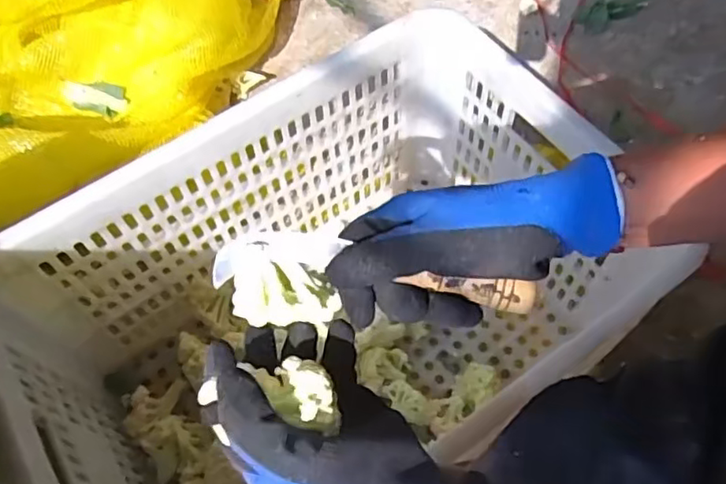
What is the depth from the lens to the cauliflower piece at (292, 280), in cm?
35.9
